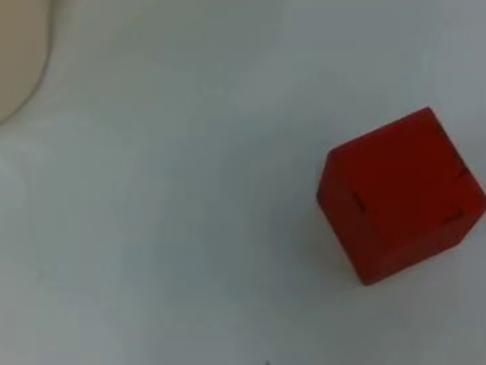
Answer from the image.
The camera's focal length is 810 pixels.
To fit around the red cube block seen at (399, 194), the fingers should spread 6.7 centimetres.
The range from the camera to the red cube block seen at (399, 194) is 33.4 centimetres.
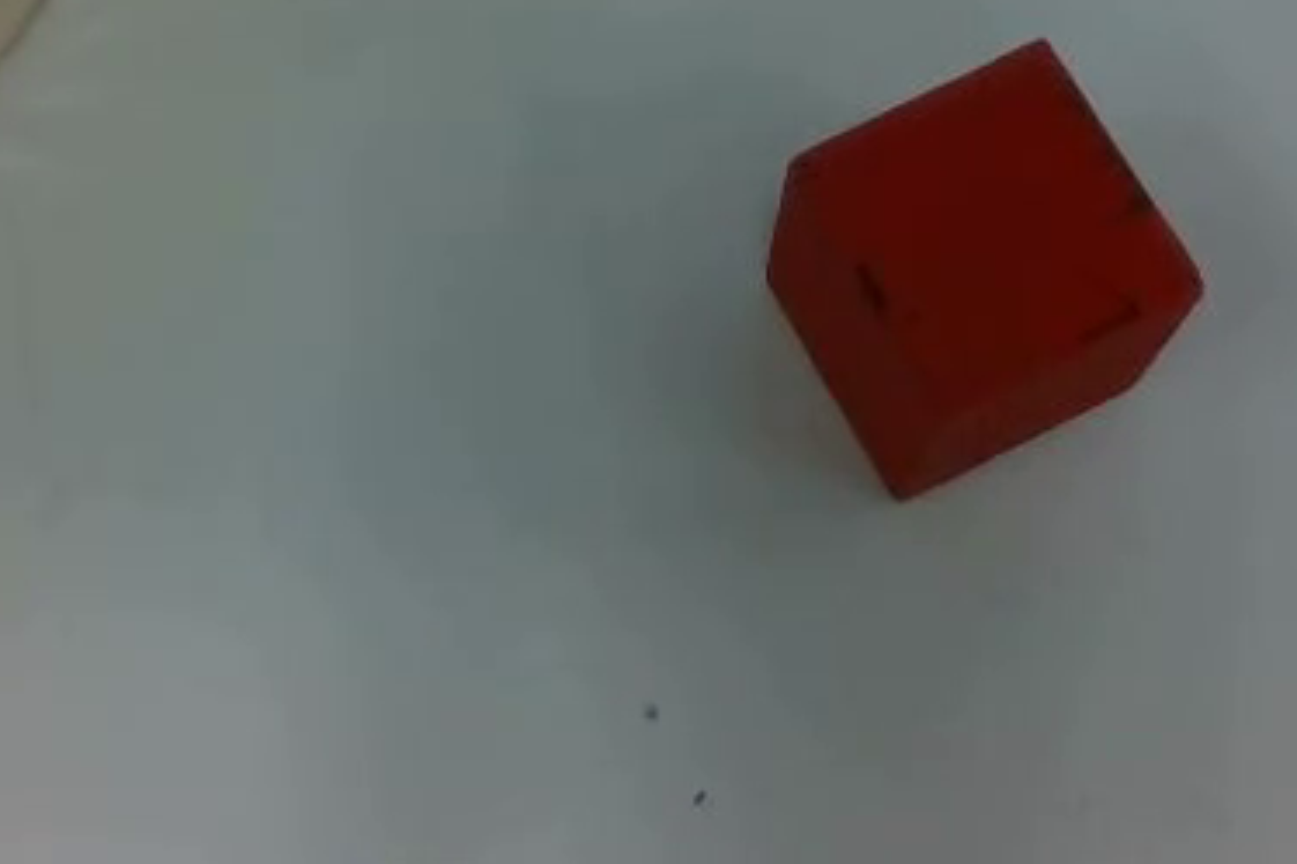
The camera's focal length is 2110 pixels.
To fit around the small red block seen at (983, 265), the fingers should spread 6.7 centimetres.
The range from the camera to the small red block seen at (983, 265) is 33.7 centimetres.
